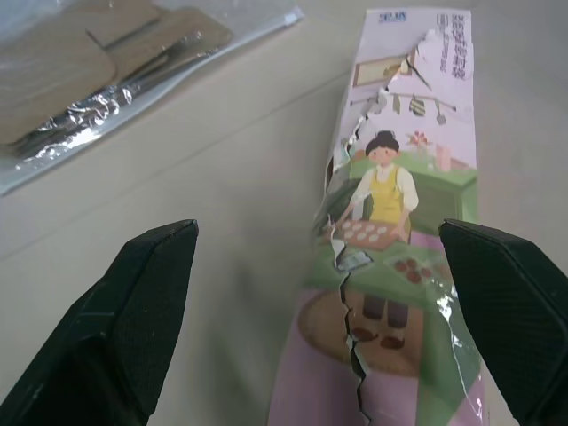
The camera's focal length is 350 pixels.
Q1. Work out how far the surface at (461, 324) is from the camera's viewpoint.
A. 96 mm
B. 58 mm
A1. A. 96 mm

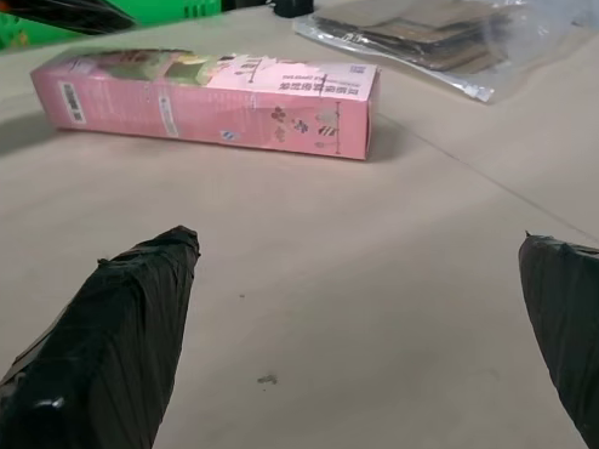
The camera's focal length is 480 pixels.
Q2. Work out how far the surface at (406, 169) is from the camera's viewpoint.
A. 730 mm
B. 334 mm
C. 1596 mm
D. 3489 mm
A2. B. 334 mm

